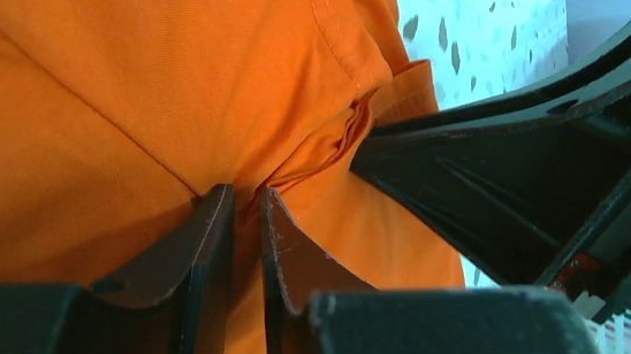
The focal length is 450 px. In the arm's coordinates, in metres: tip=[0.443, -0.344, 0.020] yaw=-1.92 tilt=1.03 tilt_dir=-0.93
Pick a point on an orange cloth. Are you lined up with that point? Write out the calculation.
Orange cloth: pixel (141, 25)
Where the gripper would land if lowered vertically: (245, 195)
Offset right in the image: about -0.037 m
Offset up in the image: about 0.050 m
Image right, in the arm's axes = (cos(yaw), sin(yaw)) = (cos(-1.92), sin(-1.92)) = (-0.342, -0.940)
Image up, in the arm's axes = (-sin(yaw), cos(yaw)) = (0.940, -0.342)
Move = offset right * image right + offset up * image up = -0.037 * (-0.342, -0.940) + 0.050 * (0.940, -0.342) = (0.060, 0.018) m
Target = tip + move = (0.443, -0.344) + (0.060, 0.018) = (0.503, -0.326) m
Length of the move = sqrt(0.060^2 + 0.018^2) = 0.063 m
Lined up (within 0.02 m)? 0.063 >= 0.02, so no
